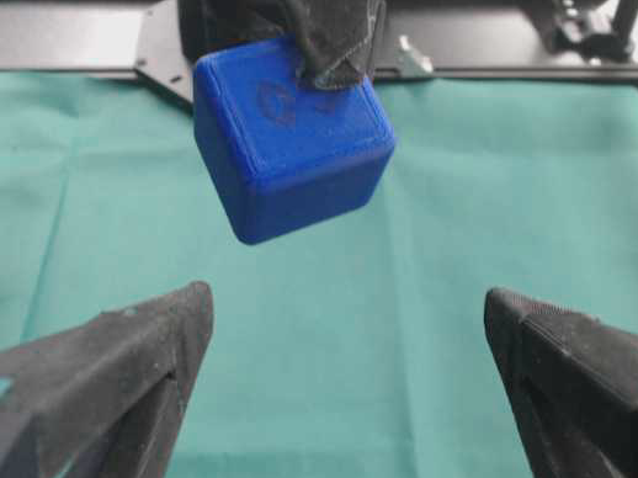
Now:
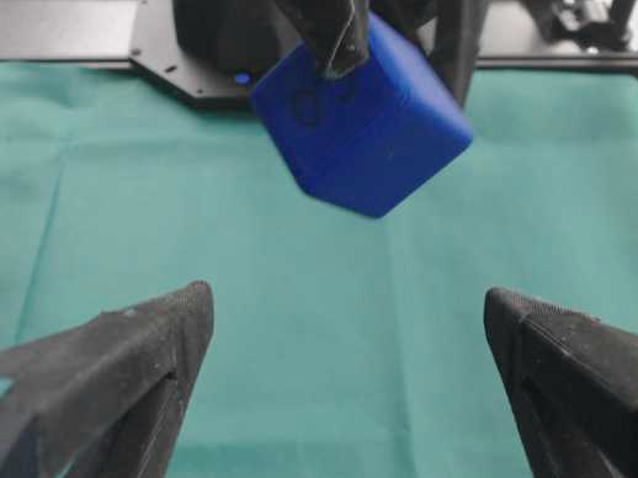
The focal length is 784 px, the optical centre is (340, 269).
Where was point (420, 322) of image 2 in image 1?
[423, 331]
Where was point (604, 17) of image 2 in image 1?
[606, 29]
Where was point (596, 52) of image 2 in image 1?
[599, 63]
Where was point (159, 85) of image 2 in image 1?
[164, 95]
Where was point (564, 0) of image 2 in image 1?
[567, 12]
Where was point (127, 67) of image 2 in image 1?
[132, 77]
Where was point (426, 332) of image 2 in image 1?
[429, 341]
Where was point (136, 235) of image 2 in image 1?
[140, 244]
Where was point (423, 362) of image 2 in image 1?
[425, 371]
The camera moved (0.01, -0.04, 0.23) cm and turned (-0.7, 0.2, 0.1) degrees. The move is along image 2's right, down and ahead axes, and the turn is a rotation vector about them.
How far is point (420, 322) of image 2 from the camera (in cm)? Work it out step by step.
In image 1: (423, 331)
Lens distortion: small
With the camera's turn undone = (423, 331) rotated by (0.7, -0.2, -0.1) degrees = (420, 321)
Parallax in y = 321 - 322 = -1 px, too small to triangulate
Depth by eye ≈ 51.5 cm
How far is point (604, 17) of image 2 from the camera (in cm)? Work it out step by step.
In image 1: (606, 29)
Lens distortion: small
With the camera's turn undone = (606, 29) rotated by (0.7, -0.2, -0.1) degrees = (604, 18)
Parallax in y = 18 - 17 = 1 px, too small to triangulate
Depth by eye ≈ 73.9 cm
